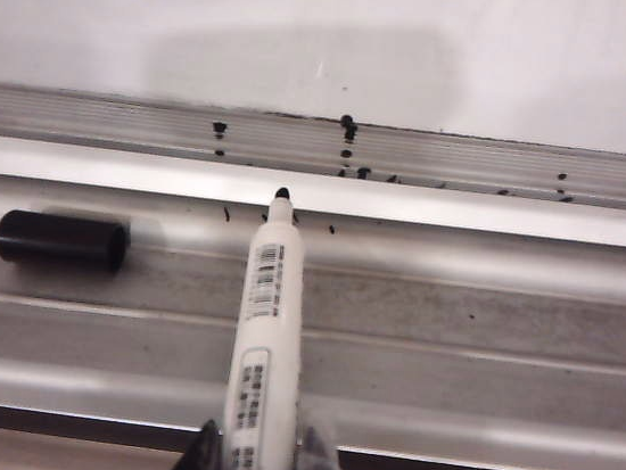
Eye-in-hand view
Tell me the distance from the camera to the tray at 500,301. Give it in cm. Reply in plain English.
In this image, the depth of the tray at 500,301 is roughly 16.0 centimeters.
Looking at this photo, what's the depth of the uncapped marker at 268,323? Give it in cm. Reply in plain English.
The uncapped marker at 268,323 appears at a camera distance of 11.6 centimeters.
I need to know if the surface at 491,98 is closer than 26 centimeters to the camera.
yes
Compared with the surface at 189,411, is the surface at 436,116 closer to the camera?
no
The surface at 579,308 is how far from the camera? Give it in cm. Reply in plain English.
In camera coordinates, the surface at 579,308 has a depth of 16.0 centimeters.
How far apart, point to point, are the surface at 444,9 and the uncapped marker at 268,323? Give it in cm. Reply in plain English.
As the crow flies, the surface at 444,9 to the uncapped marker at 268,323 is 8.7 centimeters.
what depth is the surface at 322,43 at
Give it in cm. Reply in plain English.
The image puts the surface at 322,43 at a depth of 13.7 centimeters.
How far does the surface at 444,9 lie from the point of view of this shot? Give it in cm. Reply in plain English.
Along the camera's viewing axis, the surface at 444,9 is 12.8 centimeters out.
